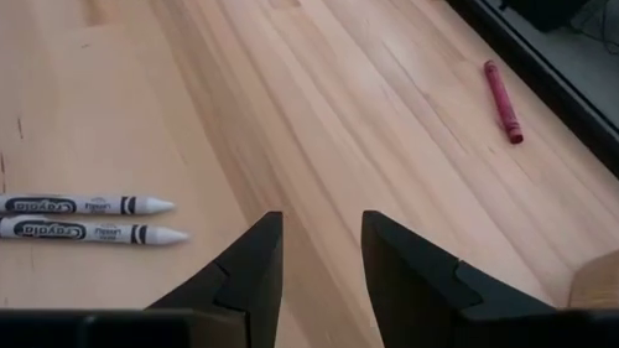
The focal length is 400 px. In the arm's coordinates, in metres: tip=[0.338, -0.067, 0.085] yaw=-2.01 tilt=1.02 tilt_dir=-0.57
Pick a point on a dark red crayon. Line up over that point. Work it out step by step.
Dark red crayon: pixel (503, 103)
Where the gripper would land: (267, 318)
Offset right in the image ≈ 0.177 m
Offset up in the image ≈ 0.168 m
Image right, in the arm's axes = (cos(yaw), sin(yaw)) = (cos(-2.01), sin(-2.01)) = (-0.425, -0.905)
Image up, in the arm's axes = (-sin(yaw), cos(yaw)) = (0.905, -0.425)
Move = offset right × image right + offset up × image up = 0.177 × (-0.425, -0.905) + 0.168 × (0.905, -0.425) = (0.077, -0.232) m
Goal = tip + move = (0.338, -0.067) + (0.077, -0.232) = (0.415, -0.299) m
Length of the move = √(0.077² + (-0.232)²) = 0.244 m
Lined up before moving (within 0.02 m)? 0.244 ≥ 0.02, so no
